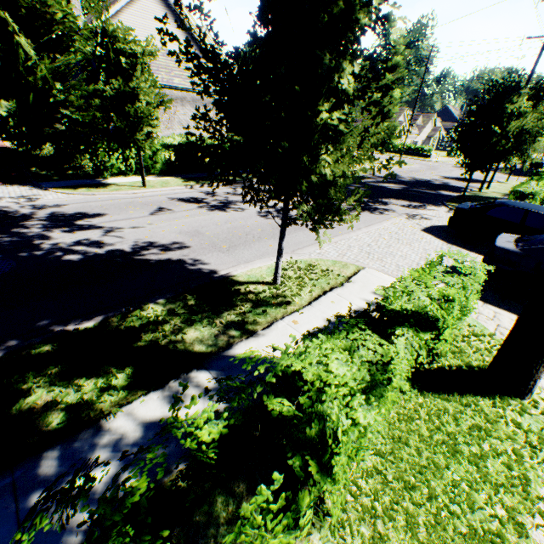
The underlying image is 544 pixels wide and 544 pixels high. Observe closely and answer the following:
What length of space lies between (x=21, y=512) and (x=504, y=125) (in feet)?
70.6

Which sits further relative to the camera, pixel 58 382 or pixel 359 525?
pixel 58 382

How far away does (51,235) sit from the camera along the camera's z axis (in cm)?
802

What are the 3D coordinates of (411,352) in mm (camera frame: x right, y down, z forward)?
(1853, 1065, 3605)

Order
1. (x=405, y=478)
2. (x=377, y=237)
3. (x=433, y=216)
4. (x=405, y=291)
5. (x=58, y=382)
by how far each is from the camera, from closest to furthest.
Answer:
(x=405, y=478), (x=58, y=382), (x=405, y=291), (x=377, y=237), (x=433, y=216)

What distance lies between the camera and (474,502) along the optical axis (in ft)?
9.73

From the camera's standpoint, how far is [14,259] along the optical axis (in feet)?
22.0

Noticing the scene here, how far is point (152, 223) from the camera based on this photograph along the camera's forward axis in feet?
31.3

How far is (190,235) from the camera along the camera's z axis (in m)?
8.91

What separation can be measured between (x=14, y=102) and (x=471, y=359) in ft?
61.4

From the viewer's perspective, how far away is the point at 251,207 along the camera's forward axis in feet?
40.1

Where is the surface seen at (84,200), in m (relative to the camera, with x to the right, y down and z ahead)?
(-7.73, -2.96, 11.21)

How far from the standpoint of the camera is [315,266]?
7.49 metres

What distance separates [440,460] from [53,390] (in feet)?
16.6

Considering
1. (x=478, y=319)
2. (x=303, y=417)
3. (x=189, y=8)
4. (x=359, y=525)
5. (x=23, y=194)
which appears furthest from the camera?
(x=23, y=194)

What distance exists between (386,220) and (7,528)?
13.1 meters

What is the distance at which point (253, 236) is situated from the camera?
30.3 ft

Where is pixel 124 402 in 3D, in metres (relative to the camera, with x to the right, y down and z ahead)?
(-1.93, 1.71, 3.56)

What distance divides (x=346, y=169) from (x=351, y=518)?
15.0 ft

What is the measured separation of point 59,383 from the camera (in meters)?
3.69

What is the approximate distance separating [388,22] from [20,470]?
6.39m

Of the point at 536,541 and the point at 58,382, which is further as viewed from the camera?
the point at 58,382

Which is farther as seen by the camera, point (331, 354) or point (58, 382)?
point (58, 382)
